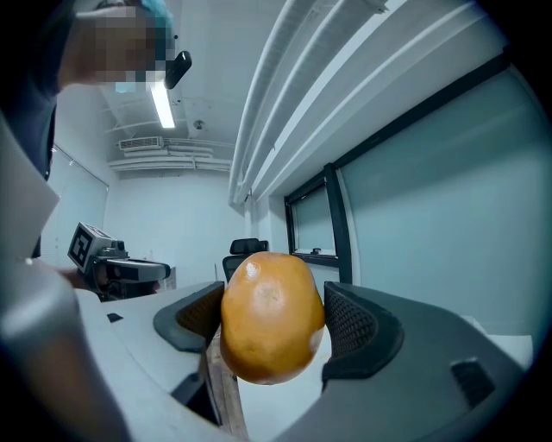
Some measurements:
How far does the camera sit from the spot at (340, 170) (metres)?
About 1.12 m from the camera.
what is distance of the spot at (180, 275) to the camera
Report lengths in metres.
Depth: 2.09 m.
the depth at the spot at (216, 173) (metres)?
Approximately 2.82 m.
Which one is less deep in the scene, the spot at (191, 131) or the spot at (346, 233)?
Looks like the spot at (346, 233).
